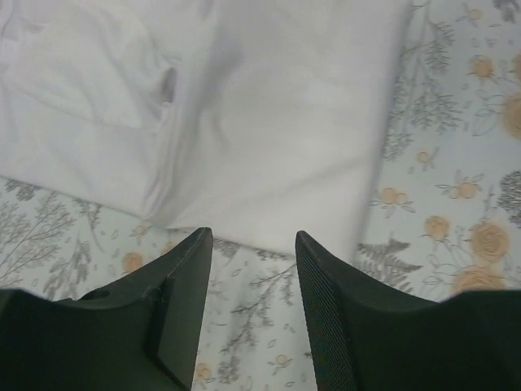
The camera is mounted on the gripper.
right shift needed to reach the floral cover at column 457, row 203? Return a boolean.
True
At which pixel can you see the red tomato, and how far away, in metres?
No red tomato in this image
